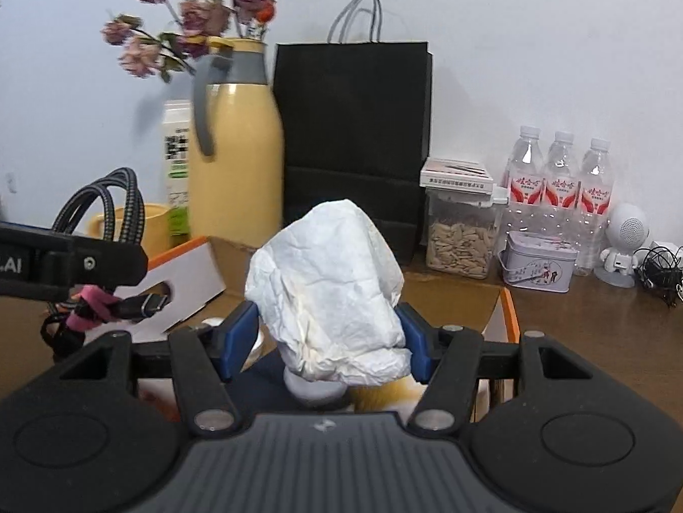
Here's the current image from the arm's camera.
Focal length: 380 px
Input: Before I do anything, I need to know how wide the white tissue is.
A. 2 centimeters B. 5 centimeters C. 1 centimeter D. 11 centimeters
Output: B
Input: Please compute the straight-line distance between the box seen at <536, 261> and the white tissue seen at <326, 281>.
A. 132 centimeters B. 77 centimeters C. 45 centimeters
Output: C
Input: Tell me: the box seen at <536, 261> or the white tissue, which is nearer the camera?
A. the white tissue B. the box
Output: A
